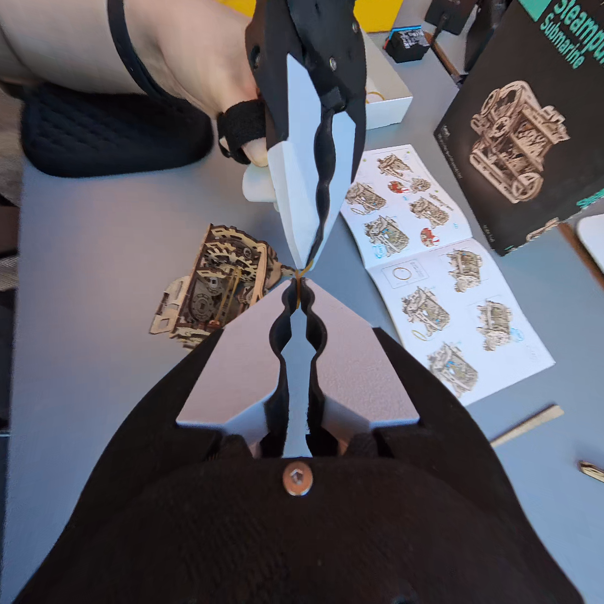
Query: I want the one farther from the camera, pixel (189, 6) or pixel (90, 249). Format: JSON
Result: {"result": "pixel (90, 249)"}
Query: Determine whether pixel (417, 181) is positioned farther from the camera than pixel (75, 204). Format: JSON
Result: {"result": true}
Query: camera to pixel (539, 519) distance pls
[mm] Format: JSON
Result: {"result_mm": 202}
